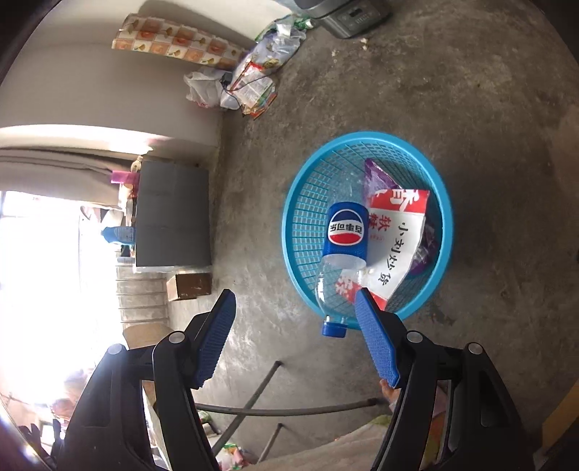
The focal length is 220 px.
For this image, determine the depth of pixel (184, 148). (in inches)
42.1
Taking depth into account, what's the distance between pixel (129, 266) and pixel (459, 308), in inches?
103.3
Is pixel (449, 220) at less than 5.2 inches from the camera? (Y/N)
N
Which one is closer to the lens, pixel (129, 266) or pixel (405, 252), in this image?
pixel (405, 252)
